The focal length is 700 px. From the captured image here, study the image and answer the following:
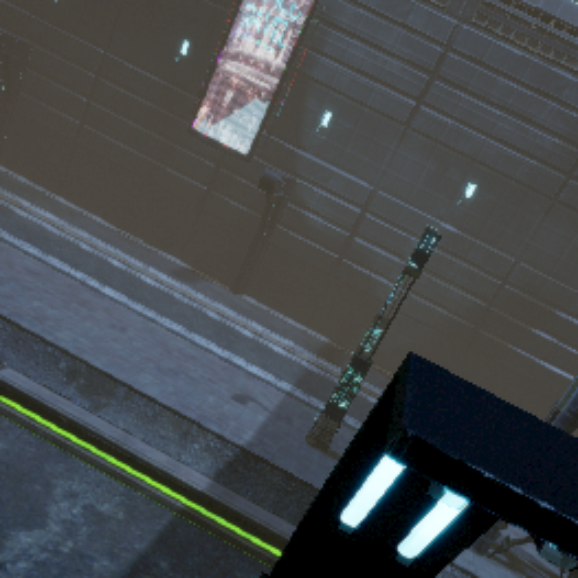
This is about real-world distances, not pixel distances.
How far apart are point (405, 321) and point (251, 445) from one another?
48.4 feet

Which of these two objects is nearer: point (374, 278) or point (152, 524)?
point (152, 524)

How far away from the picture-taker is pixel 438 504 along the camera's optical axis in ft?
4.86

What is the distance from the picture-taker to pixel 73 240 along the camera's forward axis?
2510 centimetres

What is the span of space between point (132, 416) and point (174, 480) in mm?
2464

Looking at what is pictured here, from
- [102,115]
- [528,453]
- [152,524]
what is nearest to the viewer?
[528,453]

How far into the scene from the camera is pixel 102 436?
43.8 ft

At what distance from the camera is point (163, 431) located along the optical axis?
591 inches

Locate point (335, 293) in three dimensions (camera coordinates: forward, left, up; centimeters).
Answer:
(2933, -178, -44)

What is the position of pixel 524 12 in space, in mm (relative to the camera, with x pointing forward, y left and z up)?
(30159, -8673, 9862)

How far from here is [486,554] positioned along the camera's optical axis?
15.6m

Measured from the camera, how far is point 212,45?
2944cm

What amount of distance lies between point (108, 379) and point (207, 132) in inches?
638

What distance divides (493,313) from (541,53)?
894 centimetres

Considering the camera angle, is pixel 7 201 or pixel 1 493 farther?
pixel 7 201

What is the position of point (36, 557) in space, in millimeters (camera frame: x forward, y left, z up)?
(10086, 3948, -4160)

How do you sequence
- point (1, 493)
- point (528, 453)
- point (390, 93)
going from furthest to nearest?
point (390, 93), point (1, 493), point (528, 453)

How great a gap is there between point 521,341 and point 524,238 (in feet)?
12.6

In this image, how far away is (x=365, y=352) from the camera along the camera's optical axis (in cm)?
2426

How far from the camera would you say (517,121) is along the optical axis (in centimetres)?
2751

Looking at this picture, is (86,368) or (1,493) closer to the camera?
(1,493)

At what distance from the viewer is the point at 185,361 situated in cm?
1858

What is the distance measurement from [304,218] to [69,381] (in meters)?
15.5
